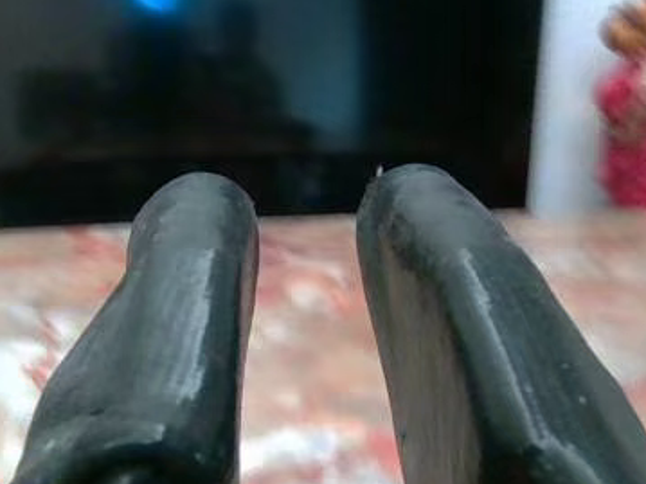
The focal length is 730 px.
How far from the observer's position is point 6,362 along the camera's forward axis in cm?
52.2

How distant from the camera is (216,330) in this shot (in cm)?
6.5

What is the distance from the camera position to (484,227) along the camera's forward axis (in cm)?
7.9

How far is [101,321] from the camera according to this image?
2.68 inches

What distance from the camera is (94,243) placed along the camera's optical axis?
867 millimetres

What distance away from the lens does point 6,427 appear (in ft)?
1.415

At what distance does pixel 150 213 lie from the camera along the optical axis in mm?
86

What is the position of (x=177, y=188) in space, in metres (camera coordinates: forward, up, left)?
(0.089, 0.007, 0.018)

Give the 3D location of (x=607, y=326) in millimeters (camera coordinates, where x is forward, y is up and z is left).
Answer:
(609, -71, -239)

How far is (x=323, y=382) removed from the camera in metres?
0.500

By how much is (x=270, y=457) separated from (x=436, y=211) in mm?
347

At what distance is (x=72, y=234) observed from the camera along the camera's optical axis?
0.899m

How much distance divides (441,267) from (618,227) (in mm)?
964

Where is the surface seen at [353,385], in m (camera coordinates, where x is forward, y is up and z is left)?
(0.494, -0.100, -0.021)
